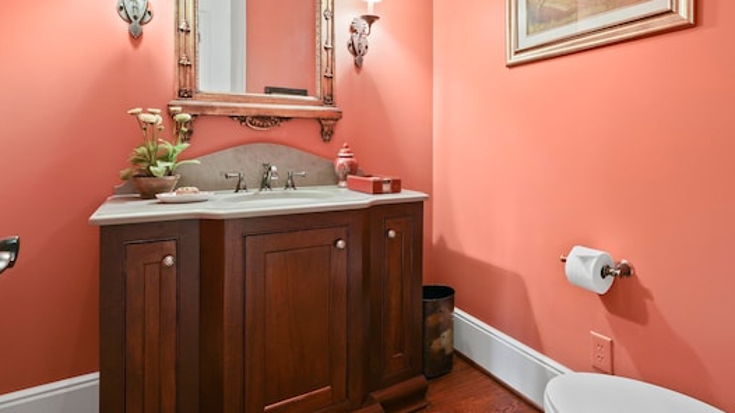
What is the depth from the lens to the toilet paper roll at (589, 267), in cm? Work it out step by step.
Edge pixels: (563, 264), (614, 264)
Actual size parallel to the image plane ~ 17.4 cm
Size in pixels = 614 - 563 = 51 px
Focal length ~ 420 px
Distance = focal length * actual size / size in pixels = 420 * 17.4 / 51 = 143.3 cm
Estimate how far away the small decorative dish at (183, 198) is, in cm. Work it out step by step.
Edge pixels: (156, 197), (210, 197)
Actual size parallel to the image plane ~ 19.7 cm
Size in pixels = 210 - 156 = 54 px
Distance = focal length * actual size / size in pixels = 420 * 19.7 / 54 = 153.2 cm
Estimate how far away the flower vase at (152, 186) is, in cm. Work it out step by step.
Edge pixels: (131, 180), (179, 179)
Actual size parallel to the image plane ~ 17.1 cm
Size in pixels = sqrt((179 - 131)**2 + (180 - 179)**2) = 48 px
Distance = focal length * actual size / size in pixels = 420 * 17.1 / 48 = 149.6 cm
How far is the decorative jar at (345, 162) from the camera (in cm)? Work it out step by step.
Edge pixels: (343, 144), (345, 186)
Actual size parallel to the image plane ~ 20.3 cm
Size in pixels = sqrt((345 - 343)**2 + (186 - 144)**2) = 42 px
Distance = focal length * actual size / size in pixels = 420 * 20.3 / 42 = 203.0 cm
